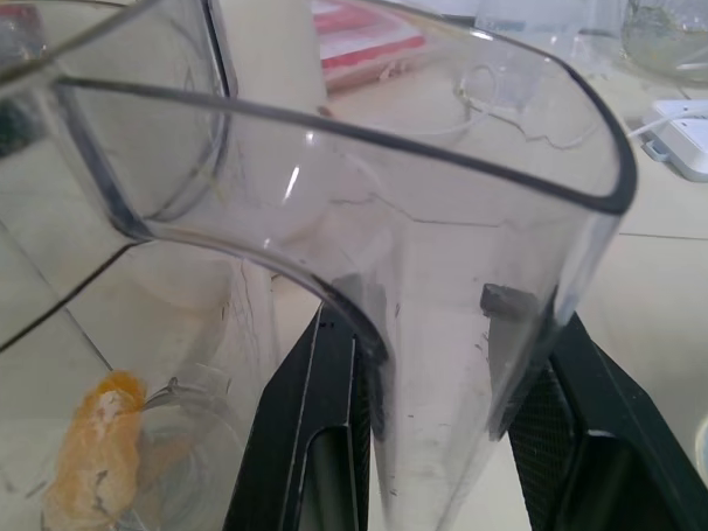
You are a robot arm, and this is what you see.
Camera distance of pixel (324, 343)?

Roughly 2.8 in.

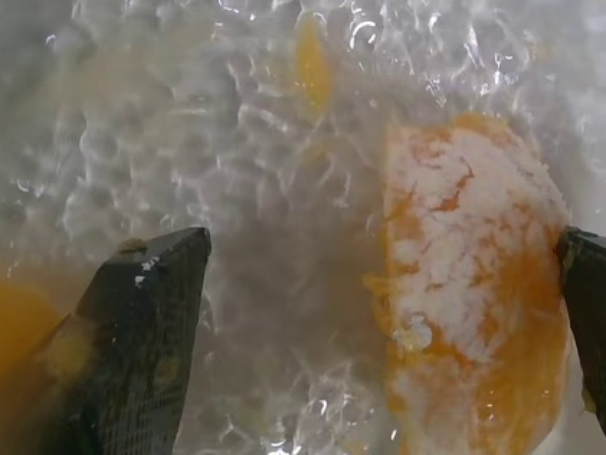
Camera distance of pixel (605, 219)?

Roughly 4.6 in.

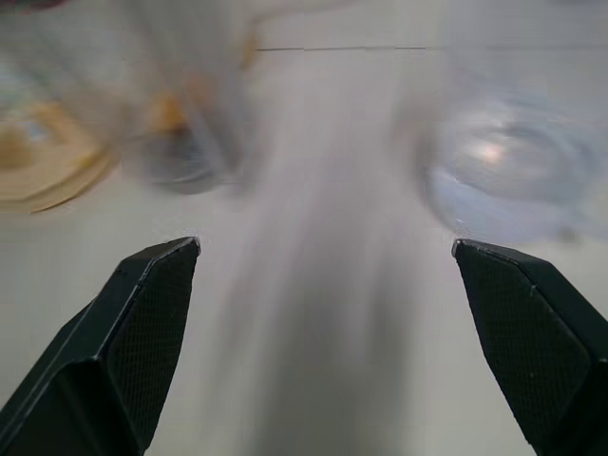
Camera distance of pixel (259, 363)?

Roughly 8.2 in.

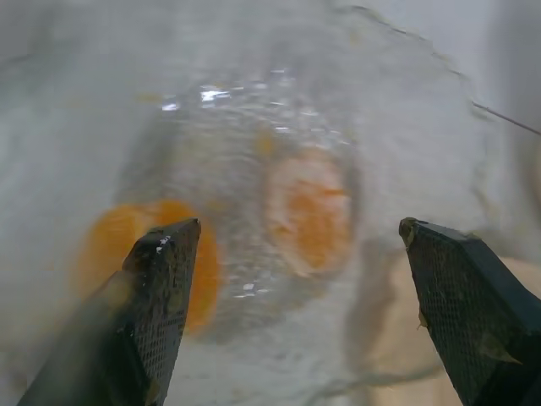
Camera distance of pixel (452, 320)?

Roughly 2.9 in.

